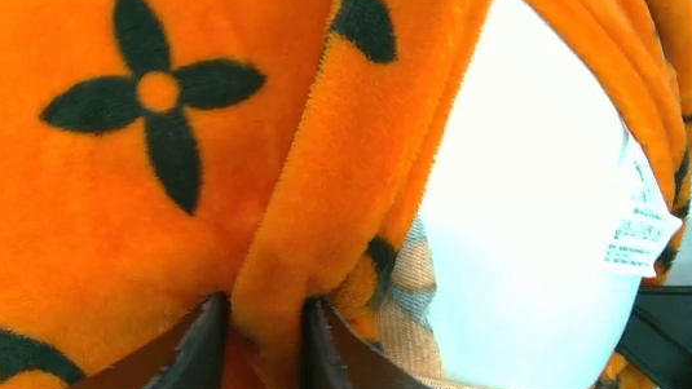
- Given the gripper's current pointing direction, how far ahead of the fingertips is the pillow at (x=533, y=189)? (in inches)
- 1.6 inches
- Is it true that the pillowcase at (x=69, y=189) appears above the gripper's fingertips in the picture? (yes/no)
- Yes
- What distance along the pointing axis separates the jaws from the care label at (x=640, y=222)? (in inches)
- 1.8 inches
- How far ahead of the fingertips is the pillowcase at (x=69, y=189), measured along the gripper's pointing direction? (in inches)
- 0.7 inches
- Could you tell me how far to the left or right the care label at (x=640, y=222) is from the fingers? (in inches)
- Right 5.4 inches
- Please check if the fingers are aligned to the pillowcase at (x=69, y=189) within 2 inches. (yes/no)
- No
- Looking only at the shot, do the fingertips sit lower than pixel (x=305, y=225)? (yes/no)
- Yes
